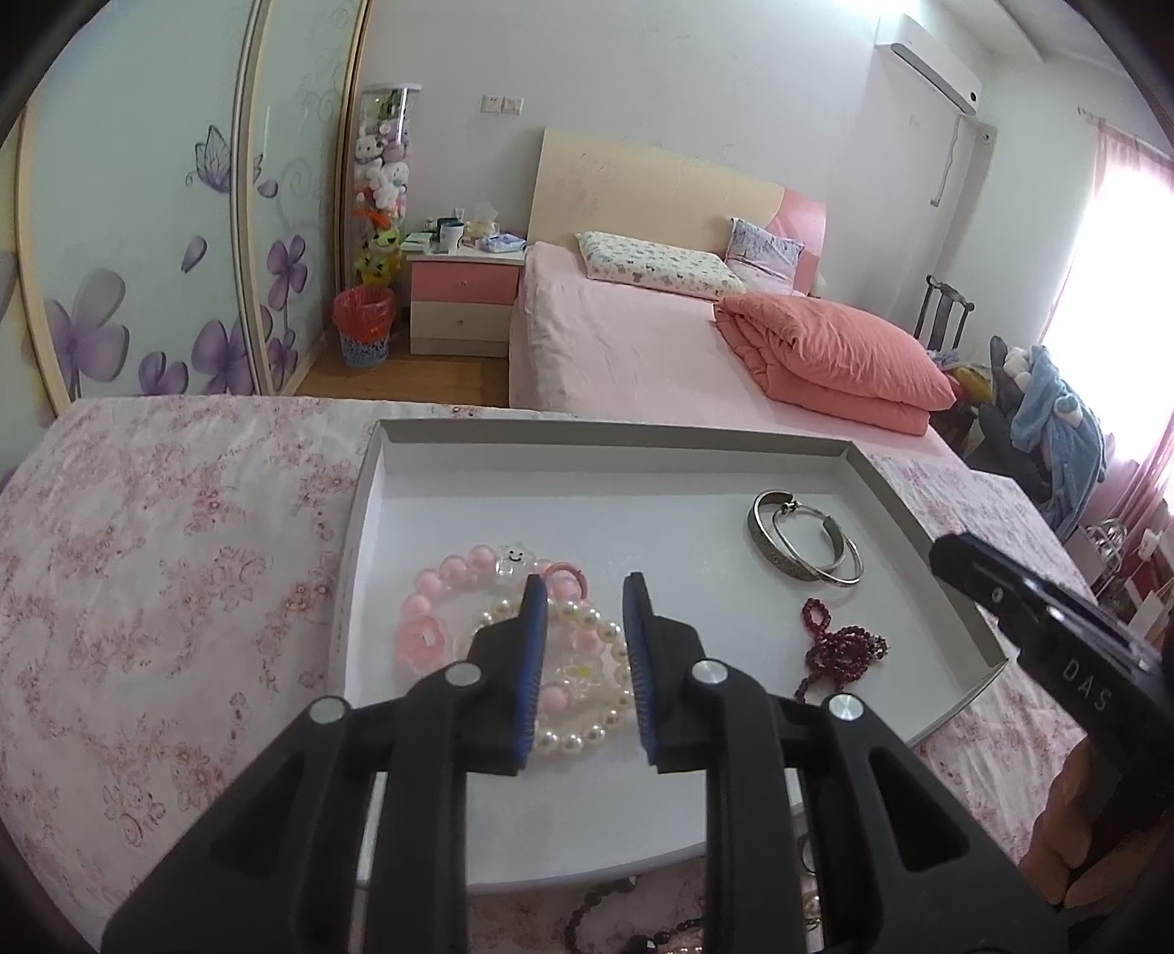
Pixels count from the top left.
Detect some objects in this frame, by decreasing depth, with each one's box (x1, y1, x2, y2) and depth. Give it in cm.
1. white patterned pillow: [725, 218, 804, 294]; 179.5 cm
2. pink nightstand: [406, 248, 525, 357]; 166.5 cm
3. white patterned pillow: [577, 231, 745, 300]; 152.8 cm
4. red trash can: [332, 286, 396, 368]; 150.9 cm
5. pink folded quilt: [715, 301, 929, 437]; 127.3 cm
6. pink bed: [509, 242, 961, 467]; 110.9 cm
7. pink folded quilt: [716, 293, 955, 412]; 100.6 cm
8. silver bangle: [747, 490, 856, 582]; 22.7 cm

